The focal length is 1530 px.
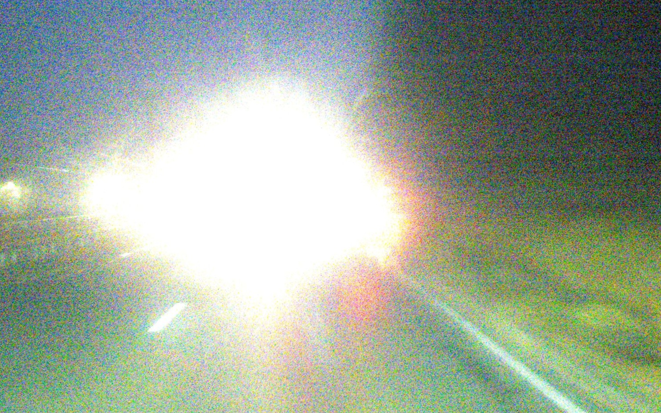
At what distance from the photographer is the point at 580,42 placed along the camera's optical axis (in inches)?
1519

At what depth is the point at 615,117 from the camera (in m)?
34.2

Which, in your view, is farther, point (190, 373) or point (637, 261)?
point (637, 261)

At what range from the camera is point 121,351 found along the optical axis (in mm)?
14362

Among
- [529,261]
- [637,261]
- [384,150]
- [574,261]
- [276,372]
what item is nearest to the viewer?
[276,372]

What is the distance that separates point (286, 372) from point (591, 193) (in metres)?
26.0

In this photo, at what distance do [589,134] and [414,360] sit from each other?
29125 millimetres

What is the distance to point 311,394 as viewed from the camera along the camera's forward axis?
11.4 metres

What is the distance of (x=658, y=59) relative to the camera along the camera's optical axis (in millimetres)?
31018

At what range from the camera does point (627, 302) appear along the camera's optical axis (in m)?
17.9

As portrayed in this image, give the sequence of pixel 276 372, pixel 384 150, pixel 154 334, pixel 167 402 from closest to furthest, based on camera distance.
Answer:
pixel 167 402, pixel 276 372, pixel 154 334, pixel 384 150

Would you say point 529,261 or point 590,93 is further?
point 590,93

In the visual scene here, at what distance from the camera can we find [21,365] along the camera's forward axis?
1343 centimetres

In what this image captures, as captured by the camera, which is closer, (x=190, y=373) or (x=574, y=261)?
(x=190, y=373)

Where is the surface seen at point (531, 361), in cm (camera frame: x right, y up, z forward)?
(180, -138, 1372)

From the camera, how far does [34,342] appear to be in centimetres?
1542

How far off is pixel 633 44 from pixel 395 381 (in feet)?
72.3

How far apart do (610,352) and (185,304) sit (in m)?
7.74

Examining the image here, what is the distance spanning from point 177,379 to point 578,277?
10266 mm

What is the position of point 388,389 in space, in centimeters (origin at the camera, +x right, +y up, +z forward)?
(43, -135, 1144)

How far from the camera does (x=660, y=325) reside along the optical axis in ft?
48.2

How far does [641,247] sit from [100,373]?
35.2 feet

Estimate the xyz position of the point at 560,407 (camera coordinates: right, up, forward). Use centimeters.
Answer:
(168, -147, 1127)
